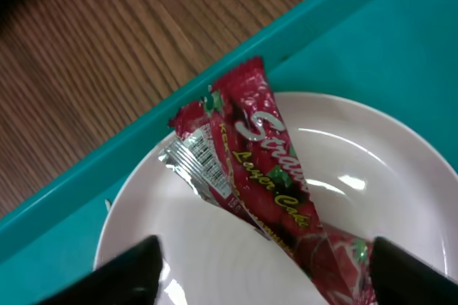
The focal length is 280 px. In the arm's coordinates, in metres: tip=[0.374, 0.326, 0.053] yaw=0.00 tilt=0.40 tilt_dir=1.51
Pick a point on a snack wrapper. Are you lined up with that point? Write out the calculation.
Snack wrapper: at (267, 193)
Going straight down, the gripper lands at: (263, 241)
Error right in the image: about 0.001 m
Error up in the image: about 0.019 m
Image right, in the arm's axes = (cos(yaw), sin(yaw)) = (cos(0.00), sin(0.00)) = (1.000, 0.000)
Image up, in the arm's axes = (-sin(yaw), cos(yaw)) = (0.000, 1.000)
Move = error right * image right + error up * image up = 0.001 * (1.000, 0.000) + 0.019 * (0.000, 1.000) = (0.001, 0.019) m
New position = tip + move = (0.374, 0.326) + (0.001, 0.019) = (0.375, 0.345) m
Distance to move = sqrt(0.001^2 + 0.019^2) = 0.019 m
Lined up (within 0.02 m)? 0.019 < 0.02, so yes
